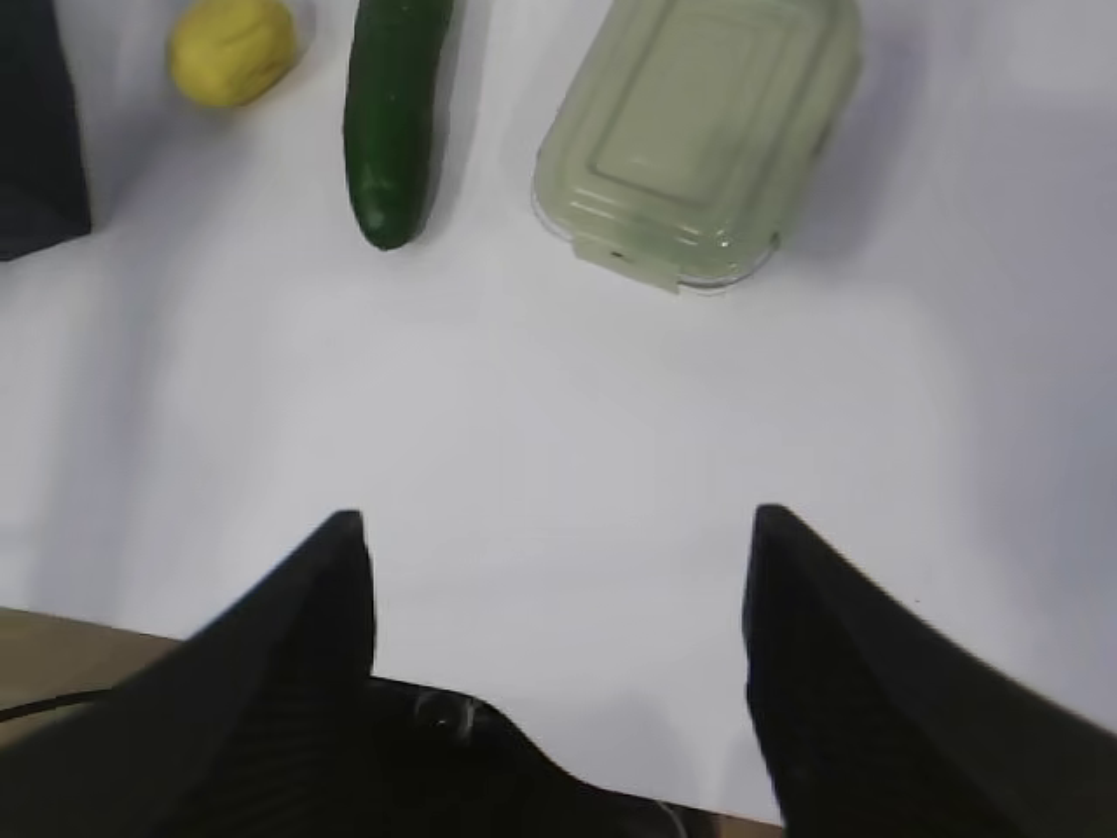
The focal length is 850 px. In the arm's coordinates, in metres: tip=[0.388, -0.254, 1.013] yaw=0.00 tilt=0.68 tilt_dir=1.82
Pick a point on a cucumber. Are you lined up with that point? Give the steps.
Cucumber: at (402, 34)
Going straight down, the gripper lands at: (659, 578)
Offset right in the picture ≈ -0.108 m
Offset up in the picture ≈ 0.244 m
Picture right, in the arm's axes = (cos(yaw), sin(yaw)) = (cos(0.00), sin(0.00)) = (1.000, 0.000)
Picture up, in the arm's axes = (-sin(yaw), cos(yaw)) = (0.000, 1.000)
Move = offset right × picture right + offset up × picture up = -0.108 × (1.000, 0.000) + 0.244 × (0.000, 1.000) = (-0.108, 0.244) m
Goal = tip + move = (0.388, -0.254) + (-0.108, 0.244) = (0.280, -0.010) m
Length of the move = √((-0.108)² + 0.244²) = 0.267 m
Lined up (within 0.02 m)? 0.267 ≥ 0.02, so no
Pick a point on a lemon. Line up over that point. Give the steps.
Lemon: at (231, 48)
Going straight down, the gripper lands at: (659, 578)
Offset right in the picture ≈ -0.191 m
Offset up in the picture ≈ 0.246 m
Picture right, in the arm's axes = (cos(yaw), sin(yaw)) = (cos(0.00), sin(0.00)) = (1.000, 0.000)
Picture up, in the arm's axes = (-sin(yaw), cos(yaw)) = (0.000, 1.000)
Move = offset right × picture right + offset up × picture up = -0.191 × (1.000, 0.000) + 0.246 × (0.000, 1.000) = (-0.191, 0.246) m
Goal = tip + move = (0.388, -0.254) + (-0.191, 0.246) = (0.197, -0.008) m
Length of the move = √((-0.191)² + 0.246²) = 0.311 m
Already lined up (within 0.02 m)? 0.311 ≥ 0.02, so no
